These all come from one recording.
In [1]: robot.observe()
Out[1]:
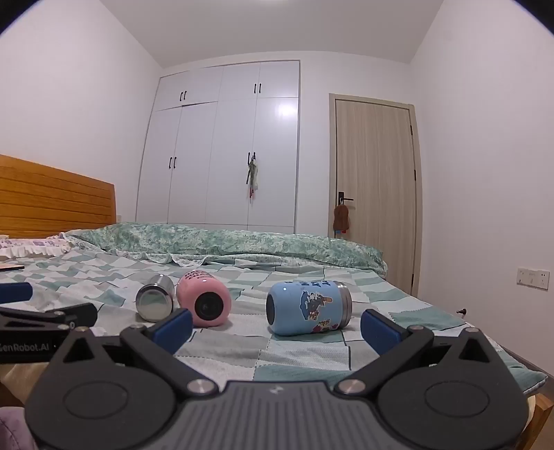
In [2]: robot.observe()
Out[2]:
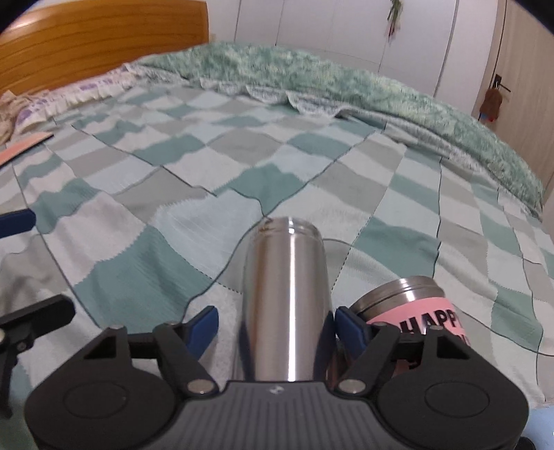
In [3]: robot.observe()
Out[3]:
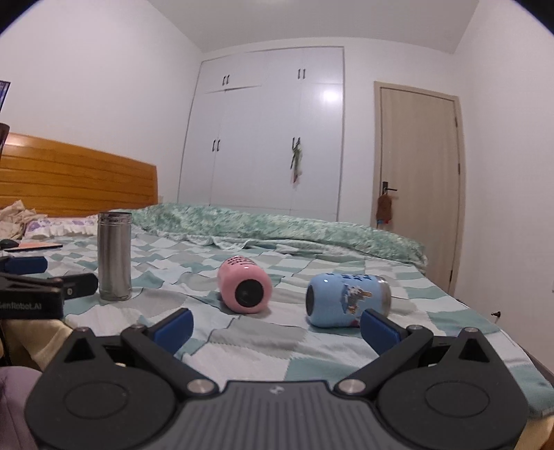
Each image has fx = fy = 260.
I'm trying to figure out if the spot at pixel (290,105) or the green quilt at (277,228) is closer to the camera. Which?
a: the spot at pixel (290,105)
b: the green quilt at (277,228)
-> b
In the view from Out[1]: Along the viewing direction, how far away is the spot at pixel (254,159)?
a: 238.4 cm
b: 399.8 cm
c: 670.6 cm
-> a
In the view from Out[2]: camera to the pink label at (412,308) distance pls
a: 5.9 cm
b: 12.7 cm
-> b
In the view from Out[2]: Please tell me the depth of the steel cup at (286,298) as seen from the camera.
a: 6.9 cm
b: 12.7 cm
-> b
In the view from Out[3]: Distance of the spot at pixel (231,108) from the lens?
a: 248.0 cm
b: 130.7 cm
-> a
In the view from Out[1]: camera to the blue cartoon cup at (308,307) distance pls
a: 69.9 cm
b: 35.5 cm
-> b
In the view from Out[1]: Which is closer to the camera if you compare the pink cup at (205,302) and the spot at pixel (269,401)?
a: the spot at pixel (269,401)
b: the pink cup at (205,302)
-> a
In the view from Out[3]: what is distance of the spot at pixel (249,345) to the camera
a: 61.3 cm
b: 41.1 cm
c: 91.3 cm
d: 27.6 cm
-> d
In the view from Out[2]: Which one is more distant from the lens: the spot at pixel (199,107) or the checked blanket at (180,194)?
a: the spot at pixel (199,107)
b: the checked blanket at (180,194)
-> a
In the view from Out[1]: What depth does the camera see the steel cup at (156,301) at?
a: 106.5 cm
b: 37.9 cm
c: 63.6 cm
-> b
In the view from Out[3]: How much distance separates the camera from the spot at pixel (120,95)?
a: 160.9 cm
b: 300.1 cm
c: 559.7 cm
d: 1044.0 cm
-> a
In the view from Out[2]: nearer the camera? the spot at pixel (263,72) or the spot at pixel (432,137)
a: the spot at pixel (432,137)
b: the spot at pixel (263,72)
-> a
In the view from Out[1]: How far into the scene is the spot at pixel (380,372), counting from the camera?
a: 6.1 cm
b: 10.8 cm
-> a
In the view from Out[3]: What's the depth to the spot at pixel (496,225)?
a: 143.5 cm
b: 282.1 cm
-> a
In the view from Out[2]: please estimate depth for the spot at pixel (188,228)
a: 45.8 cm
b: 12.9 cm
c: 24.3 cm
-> c
